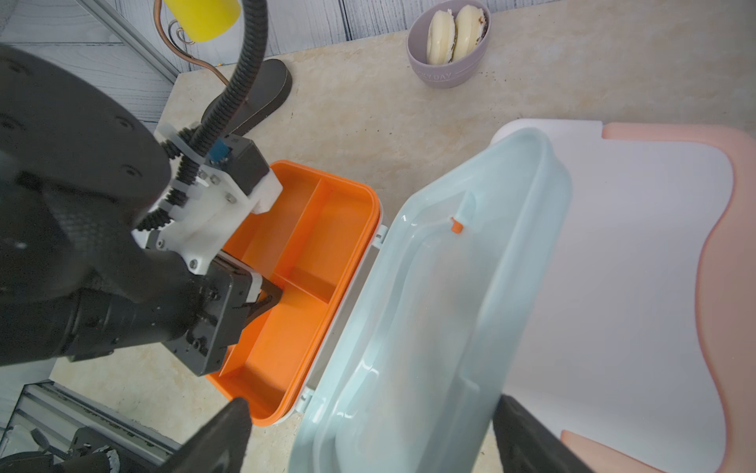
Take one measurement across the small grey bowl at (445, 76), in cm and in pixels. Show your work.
Real span ≈ 11.1 cm
Opposite edges: (406, 44), (487, 44)
Span in the image = 487 − 406 = 81 px
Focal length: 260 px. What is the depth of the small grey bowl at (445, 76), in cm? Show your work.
Depth = focal length × real span ÷ span in the image = 260 × 11.1 ÷ 81 = 35.6 cm
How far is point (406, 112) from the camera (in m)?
0.422
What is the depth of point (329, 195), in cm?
28.6
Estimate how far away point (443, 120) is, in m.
0.396
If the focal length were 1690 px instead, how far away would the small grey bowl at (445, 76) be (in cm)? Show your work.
Depth = focal length × real span ÷ span in the image = 1690 × 11.1 ÷ 81 = 231.6 cm
